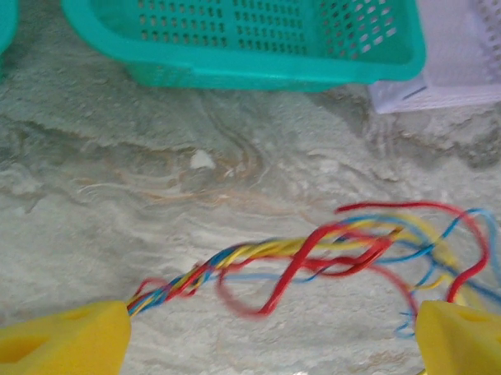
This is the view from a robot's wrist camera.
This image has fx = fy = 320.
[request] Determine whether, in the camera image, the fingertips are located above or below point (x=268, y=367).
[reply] above
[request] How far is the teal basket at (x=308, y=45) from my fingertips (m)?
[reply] 0.328
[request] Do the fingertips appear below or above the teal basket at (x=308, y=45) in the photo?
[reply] below
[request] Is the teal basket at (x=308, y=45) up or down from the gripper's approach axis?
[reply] up
